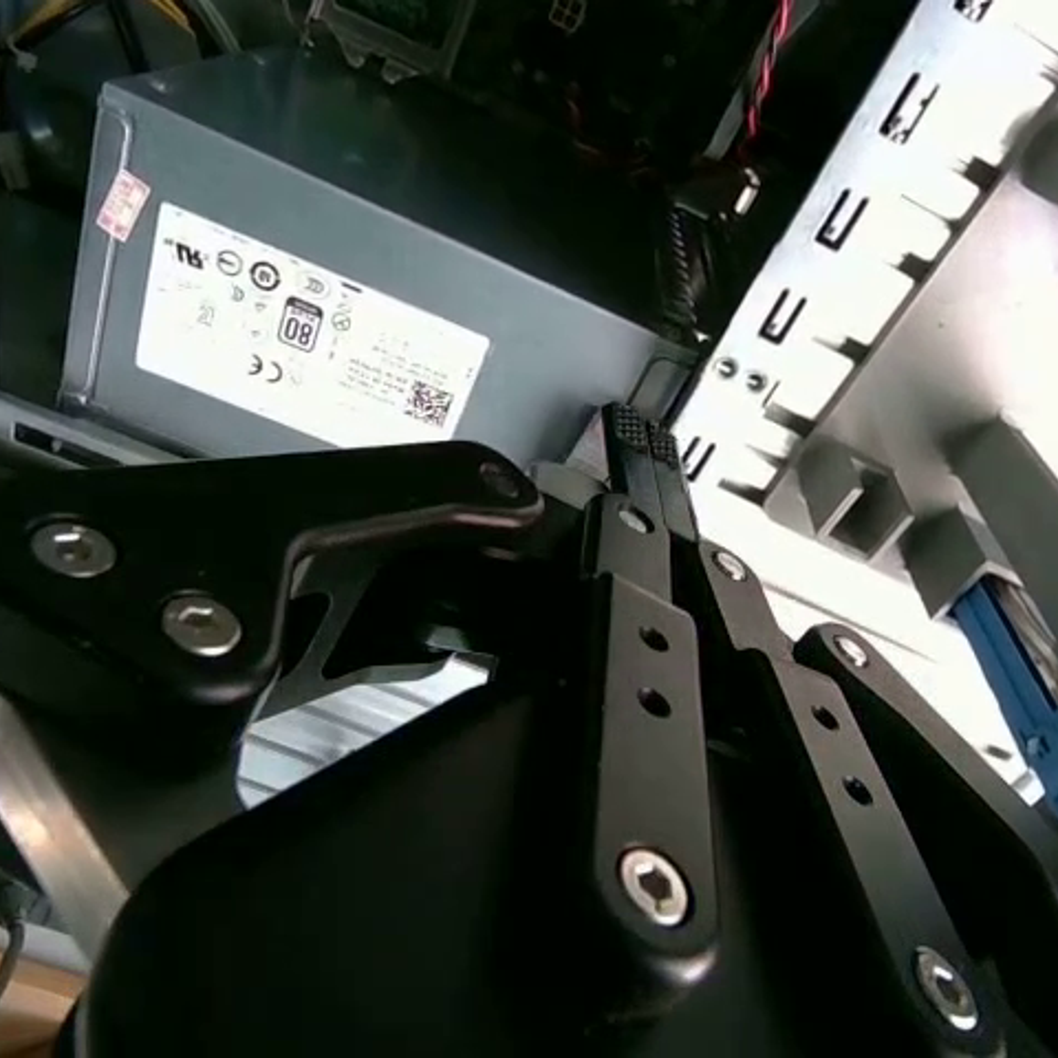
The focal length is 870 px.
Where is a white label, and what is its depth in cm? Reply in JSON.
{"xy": [258, 329], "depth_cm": 20.5}
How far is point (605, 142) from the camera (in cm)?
30.7
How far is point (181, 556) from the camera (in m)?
0.078
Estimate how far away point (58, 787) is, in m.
0.066
